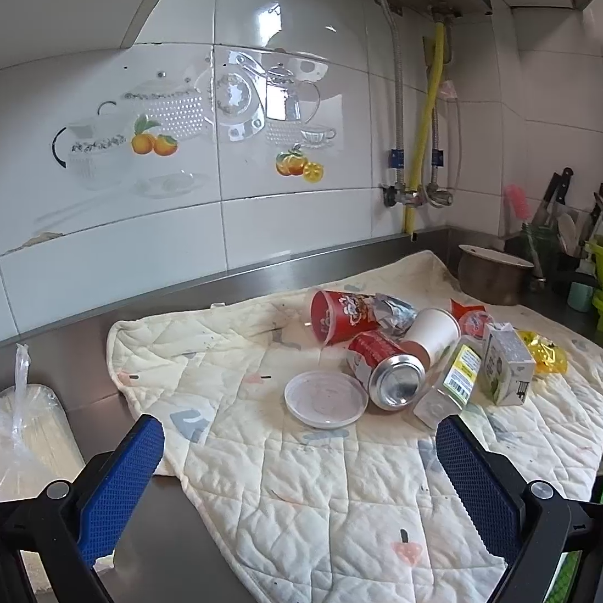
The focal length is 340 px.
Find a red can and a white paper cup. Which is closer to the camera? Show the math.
Red can: pixel (387, 371), depth ≈ 33.3 cm
White paper cup: pixel (431, 332), depth ≈ 42.7 cm
Comparison: 33.3 < 42.7
Closer to the camera: red can
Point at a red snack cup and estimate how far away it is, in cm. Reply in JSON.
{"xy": [341, 314], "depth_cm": 47.8}
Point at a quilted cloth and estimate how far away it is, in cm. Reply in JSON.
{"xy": [324, 495], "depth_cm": 27.3}
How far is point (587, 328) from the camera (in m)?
0.533
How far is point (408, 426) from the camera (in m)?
0.348
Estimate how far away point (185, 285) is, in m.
0.457
